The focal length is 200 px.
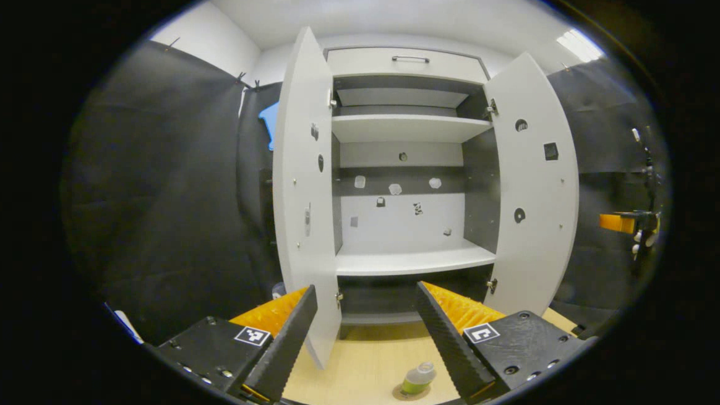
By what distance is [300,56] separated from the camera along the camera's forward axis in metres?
0.211

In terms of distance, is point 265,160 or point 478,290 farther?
point 265,160

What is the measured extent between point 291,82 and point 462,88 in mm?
541

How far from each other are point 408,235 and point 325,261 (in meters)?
0.435

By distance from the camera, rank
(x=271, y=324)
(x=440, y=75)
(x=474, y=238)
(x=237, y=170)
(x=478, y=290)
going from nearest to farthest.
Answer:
(x=271, y=324)
(x=440, y=75)
(x=478, y=290)
(x=474, y=238)
(x=237, y=170)

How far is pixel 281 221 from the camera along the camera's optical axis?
21.6 centimetres

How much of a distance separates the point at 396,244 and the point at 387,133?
1.502ft

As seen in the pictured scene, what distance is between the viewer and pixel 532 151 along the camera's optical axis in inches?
11.63

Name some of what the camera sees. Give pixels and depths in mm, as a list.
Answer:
- cabinet [406,159]: 719 mm

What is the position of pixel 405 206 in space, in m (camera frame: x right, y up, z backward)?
(0.171, -0.016, -0.730)

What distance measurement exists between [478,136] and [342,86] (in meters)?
0.484

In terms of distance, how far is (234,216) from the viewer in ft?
2.819

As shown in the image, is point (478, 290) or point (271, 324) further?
point (478, 290)

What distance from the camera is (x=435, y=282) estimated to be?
717 millimetres

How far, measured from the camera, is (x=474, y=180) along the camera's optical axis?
621 mm

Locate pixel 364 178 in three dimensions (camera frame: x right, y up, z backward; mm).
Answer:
(17, 101, -727)

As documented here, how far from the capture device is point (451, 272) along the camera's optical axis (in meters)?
0.732

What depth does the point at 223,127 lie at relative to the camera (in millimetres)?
782
